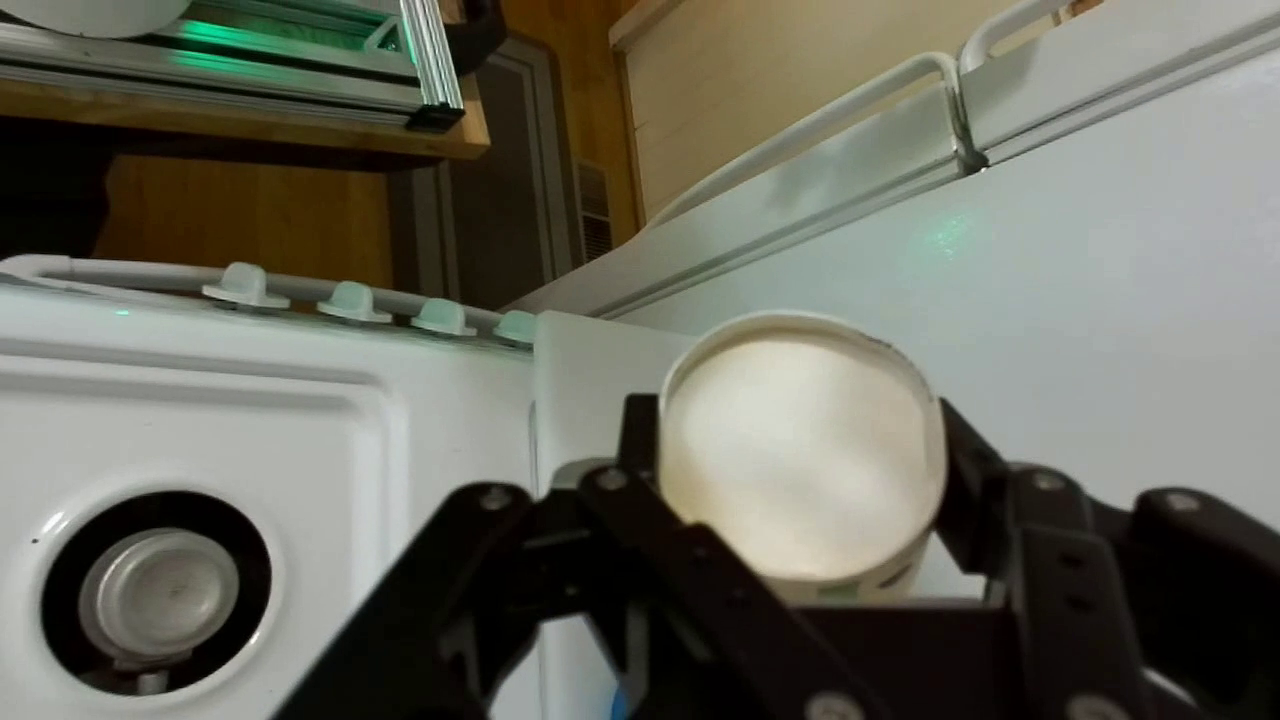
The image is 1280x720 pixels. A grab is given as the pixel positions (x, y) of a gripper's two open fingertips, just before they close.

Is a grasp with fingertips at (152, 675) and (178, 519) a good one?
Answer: Yes

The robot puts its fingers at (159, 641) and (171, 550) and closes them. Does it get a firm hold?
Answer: No

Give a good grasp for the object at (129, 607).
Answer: [[150, 680], [176, 515]]

